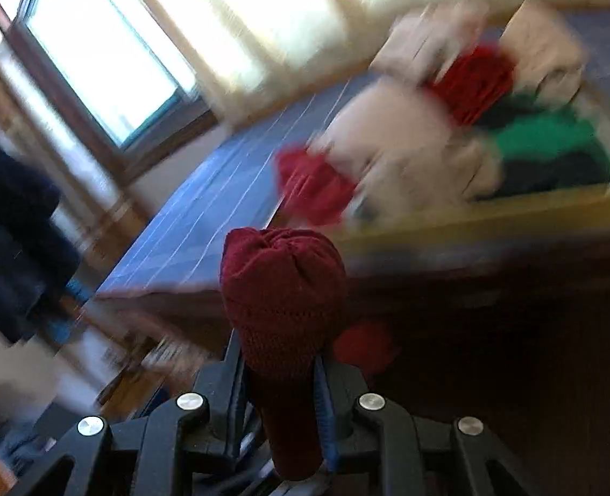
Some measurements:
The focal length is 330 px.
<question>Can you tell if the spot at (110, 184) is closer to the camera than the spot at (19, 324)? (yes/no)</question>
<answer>No.</answer>
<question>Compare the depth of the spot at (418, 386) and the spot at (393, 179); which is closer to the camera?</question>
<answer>The spot at (393, 179).</answer>
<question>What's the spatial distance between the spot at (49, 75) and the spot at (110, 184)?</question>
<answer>25.4 inches.</answer>
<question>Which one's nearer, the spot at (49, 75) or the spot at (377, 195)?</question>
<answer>The spot at (377, 195).</answer>
